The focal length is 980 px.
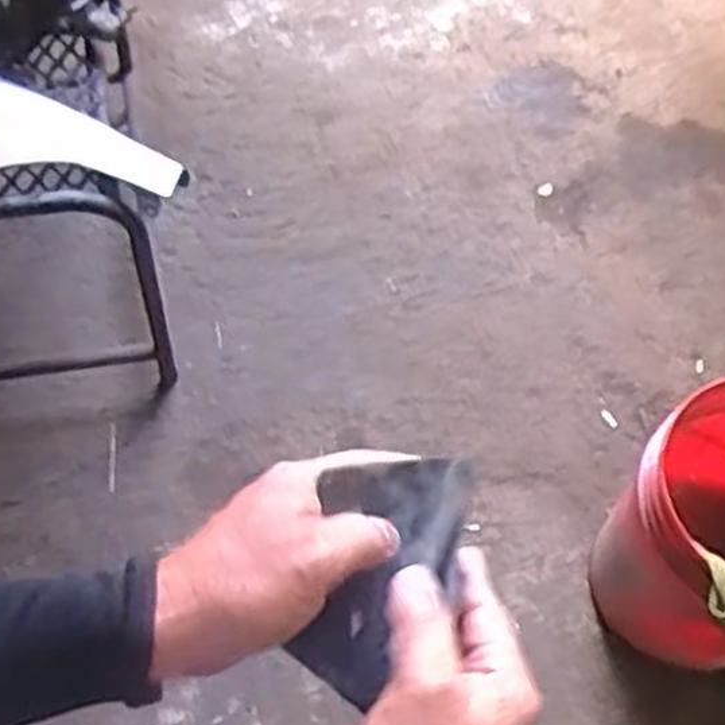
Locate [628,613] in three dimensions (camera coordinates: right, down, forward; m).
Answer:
(0.352, 0.334, 1.292)

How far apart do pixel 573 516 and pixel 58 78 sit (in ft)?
3.280

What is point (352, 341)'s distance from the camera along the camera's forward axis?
1689mm

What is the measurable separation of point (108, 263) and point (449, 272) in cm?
61.7

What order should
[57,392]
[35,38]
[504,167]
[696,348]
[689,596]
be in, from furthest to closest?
[504,167] > [696,348] > [57,392] > [35,38] > [689,596]

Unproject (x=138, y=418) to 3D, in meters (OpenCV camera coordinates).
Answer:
(-0.362, 0.091, 1.561)

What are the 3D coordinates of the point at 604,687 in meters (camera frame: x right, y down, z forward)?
(0.349, 0.471, 1.401)

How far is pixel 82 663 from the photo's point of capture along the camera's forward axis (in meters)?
0.382

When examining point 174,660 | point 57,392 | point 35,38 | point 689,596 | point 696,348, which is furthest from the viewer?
point 696,348

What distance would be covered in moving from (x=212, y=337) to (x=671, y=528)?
82.3 cm

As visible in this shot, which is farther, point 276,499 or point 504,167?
point 504,167

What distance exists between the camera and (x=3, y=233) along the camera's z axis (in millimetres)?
1769

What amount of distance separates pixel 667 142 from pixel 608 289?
398 mm

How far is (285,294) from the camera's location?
1729mm

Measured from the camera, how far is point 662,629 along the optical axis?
1.251 m

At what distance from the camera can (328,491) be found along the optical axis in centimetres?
42.1

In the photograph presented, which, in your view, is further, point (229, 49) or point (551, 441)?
point (229, 49)

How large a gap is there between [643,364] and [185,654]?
1432 mm

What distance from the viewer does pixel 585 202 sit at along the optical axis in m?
1.894

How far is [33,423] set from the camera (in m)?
1.579

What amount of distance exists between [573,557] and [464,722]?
3.934 feet

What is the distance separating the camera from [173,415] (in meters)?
1.612

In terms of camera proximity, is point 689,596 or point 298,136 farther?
point 298,136
